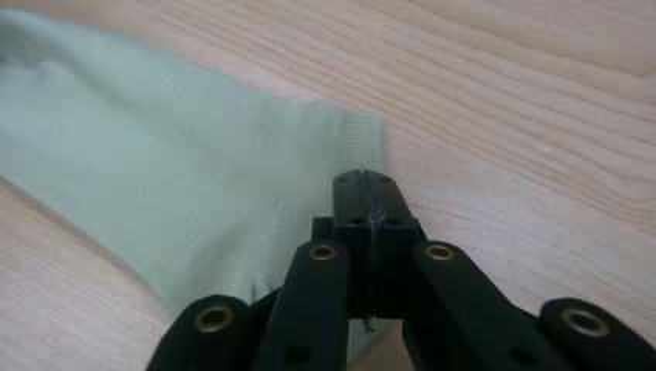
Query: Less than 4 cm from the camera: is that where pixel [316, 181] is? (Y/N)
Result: N
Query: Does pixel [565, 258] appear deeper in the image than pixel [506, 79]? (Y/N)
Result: N
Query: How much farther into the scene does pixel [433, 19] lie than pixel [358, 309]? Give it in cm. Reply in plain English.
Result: Around 7.4 cm deeper.
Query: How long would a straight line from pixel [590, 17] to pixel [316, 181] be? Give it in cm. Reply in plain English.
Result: Roughly 16.0 cm in a straight line.
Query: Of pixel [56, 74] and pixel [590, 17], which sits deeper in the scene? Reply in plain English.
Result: Farther: pixel [590, 17]
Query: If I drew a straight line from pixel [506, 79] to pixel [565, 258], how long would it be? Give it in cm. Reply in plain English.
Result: Just about 7.6 cm.
